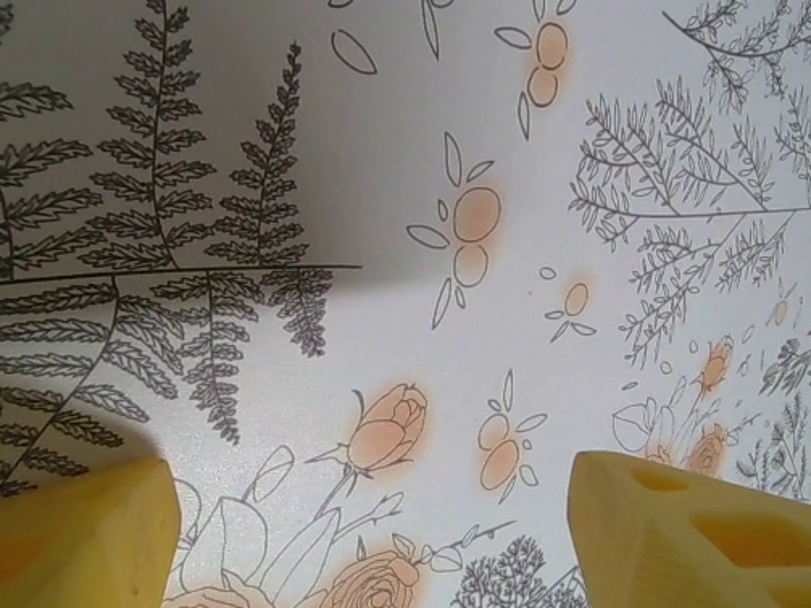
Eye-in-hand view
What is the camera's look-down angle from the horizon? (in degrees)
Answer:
46
